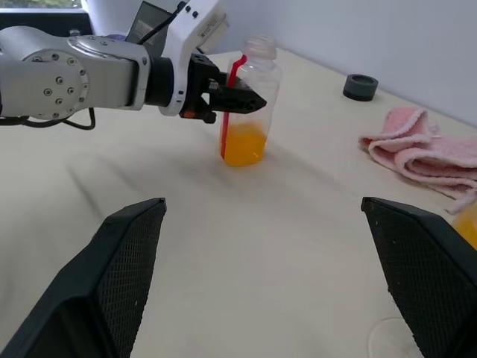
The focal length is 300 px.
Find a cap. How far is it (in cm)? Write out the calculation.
Location: (360, 86)
Edges: (345, 82), (375, 92)
Size in the image = sqrt((375 - 345)^2 + (92 - 82)^2) = 32 px
Actual size ≈ 6.2 cm
Distance = focal length * actual size / size in the image = 300 * 6.2 / 32 = 58.1 cm
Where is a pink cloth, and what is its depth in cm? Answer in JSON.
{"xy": [410, 147], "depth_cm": 41.5}
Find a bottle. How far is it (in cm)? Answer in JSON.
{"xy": [244, 132], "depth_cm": 36.8}
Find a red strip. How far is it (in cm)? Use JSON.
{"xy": [231, 83], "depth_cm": 32.7}
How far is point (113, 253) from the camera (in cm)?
6.5
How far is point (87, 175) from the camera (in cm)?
35.4
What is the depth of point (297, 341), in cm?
22.6
